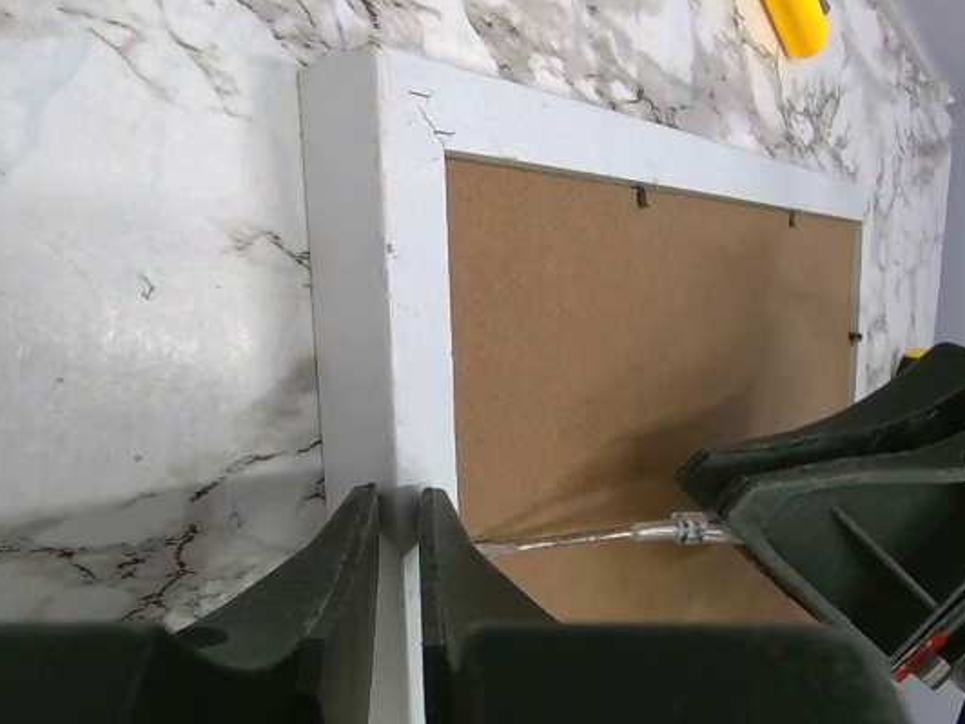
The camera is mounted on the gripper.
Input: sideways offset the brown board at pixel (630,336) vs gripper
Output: 6.6 centimetres right
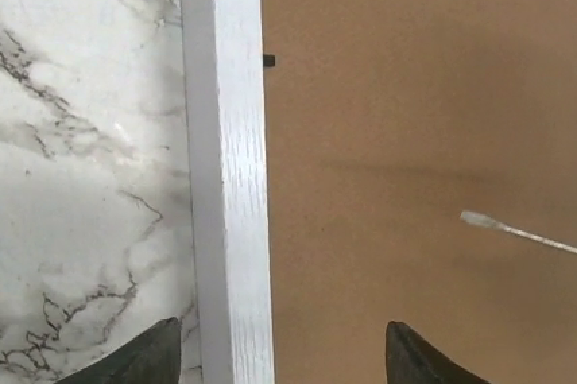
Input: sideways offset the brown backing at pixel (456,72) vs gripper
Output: 7.8 centimetres right
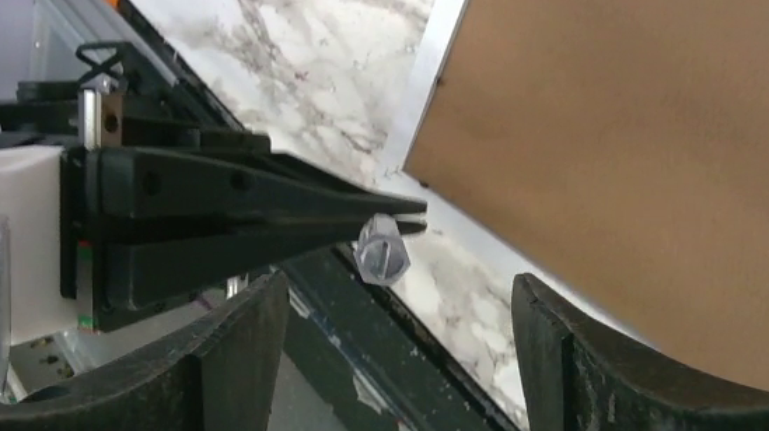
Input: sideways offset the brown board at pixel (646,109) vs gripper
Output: 11.0 centimetres right
